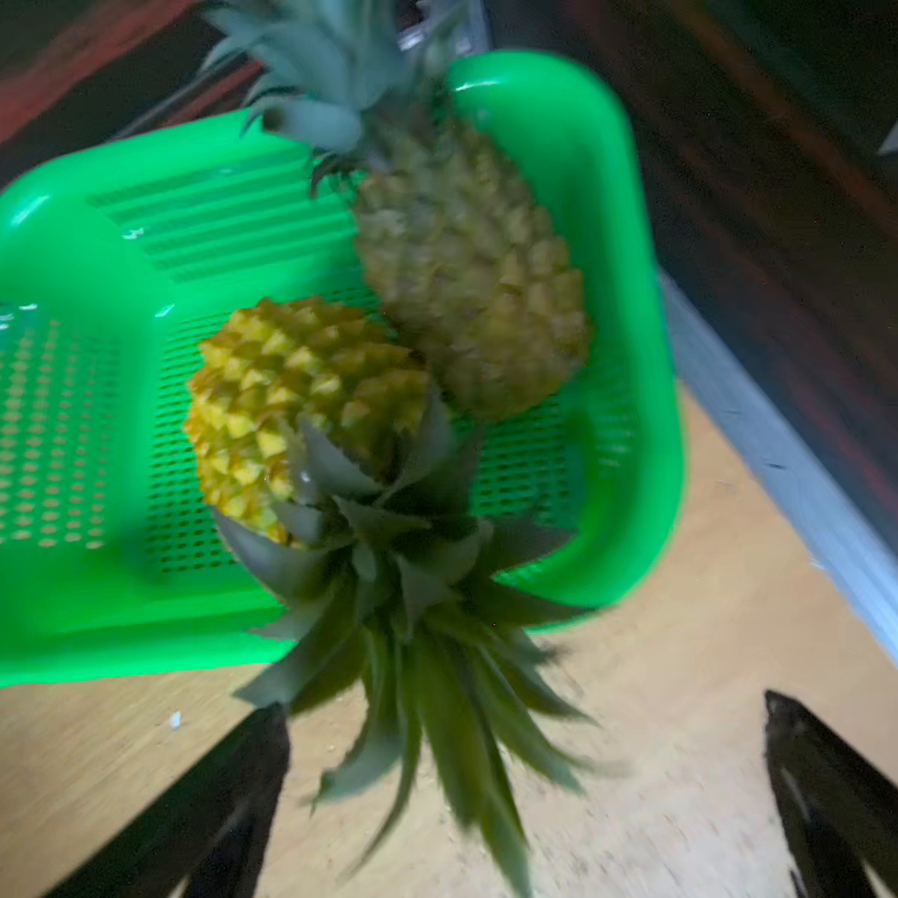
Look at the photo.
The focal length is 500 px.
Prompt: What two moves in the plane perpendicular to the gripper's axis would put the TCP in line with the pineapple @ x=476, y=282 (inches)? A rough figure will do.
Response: left: 1 in, up: 2 in

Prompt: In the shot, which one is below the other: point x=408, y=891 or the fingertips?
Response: point x=408, y=891

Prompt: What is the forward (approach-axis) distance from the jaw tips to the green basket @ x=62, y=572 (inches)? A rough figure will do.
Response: 7 in

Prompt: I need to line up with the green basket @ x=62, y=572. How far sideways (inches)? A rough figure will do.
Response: left: 11 in

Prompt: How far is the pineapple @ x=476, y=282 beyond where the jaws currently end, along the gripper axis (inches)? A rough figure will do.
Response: 7 in

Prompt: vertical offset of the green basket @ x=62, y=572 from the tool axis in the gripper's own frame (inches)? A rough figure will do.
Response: down: 4 in

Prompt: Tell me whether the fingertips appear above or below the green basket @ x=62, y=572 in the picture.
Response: below

